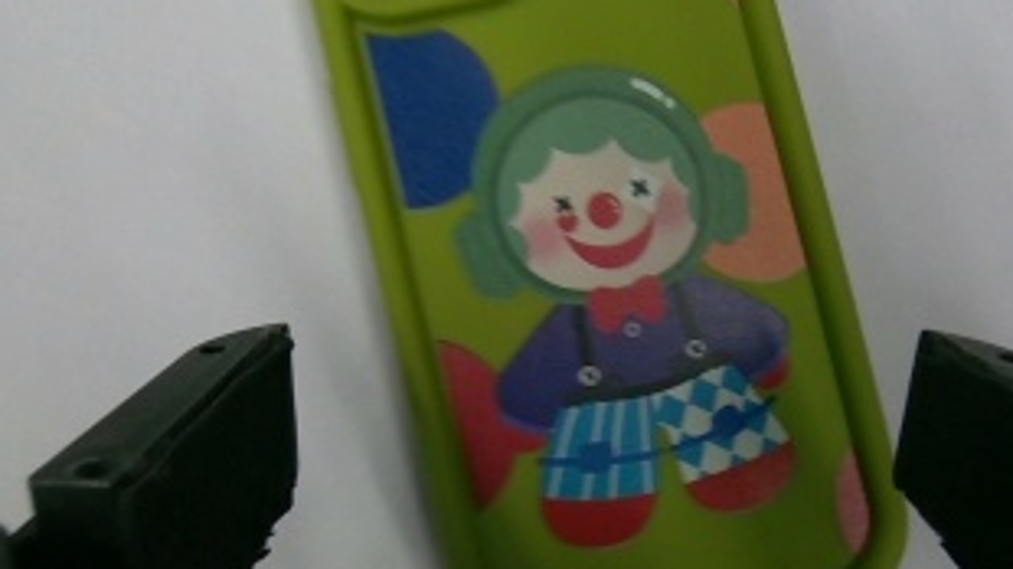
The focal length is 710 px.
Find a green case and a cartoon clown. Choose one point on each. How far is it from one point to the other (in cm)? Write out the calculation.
Green case: pixel (668, 508), depth ≈ 11.5 cm
Cartoon clown: pixel (645, 374), depth ≈ 11.6 cm
Difference across the image ≈ 2.2 cm
Depth difference = 11.6 - 11.5 = 0.1 cm
Total distance = √(difference across the image² + depth difference²) = √(2.2² + 0.1²) = 2.2 cm
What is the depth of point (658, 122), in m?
0.118
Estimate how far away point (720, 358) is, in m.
0.117
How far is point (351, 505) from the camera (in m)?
0.121
